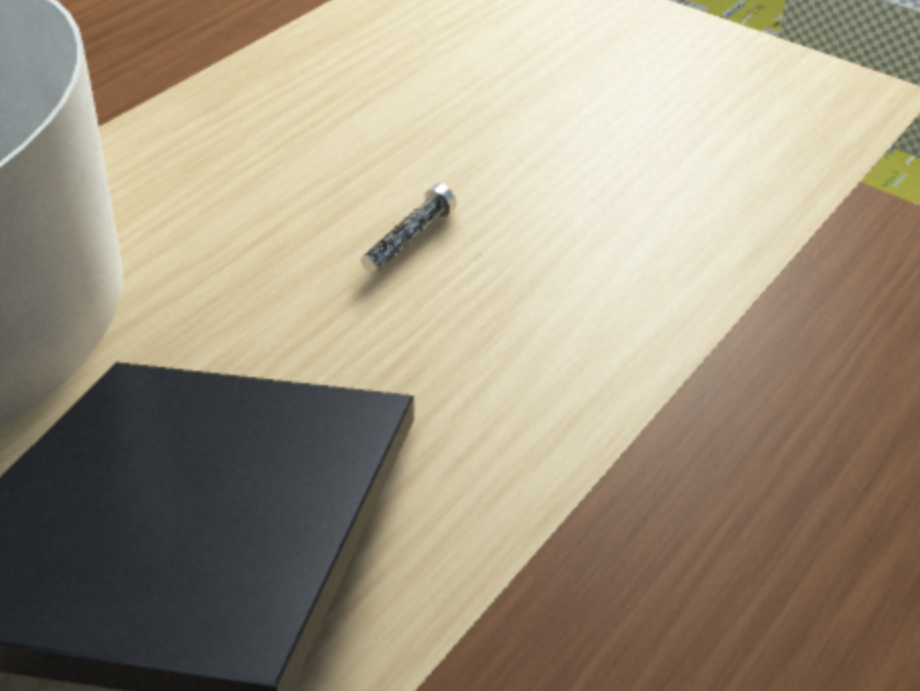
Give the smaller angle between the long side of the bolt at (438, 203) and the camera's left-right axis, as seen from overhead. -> About 54°.
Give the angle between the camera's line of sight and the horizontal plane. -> About 47°.
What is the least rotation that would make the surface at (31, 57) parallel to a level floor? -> About 82°.
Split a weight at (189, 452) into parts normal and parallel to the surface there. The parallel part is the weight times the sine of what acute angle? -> About 17°.
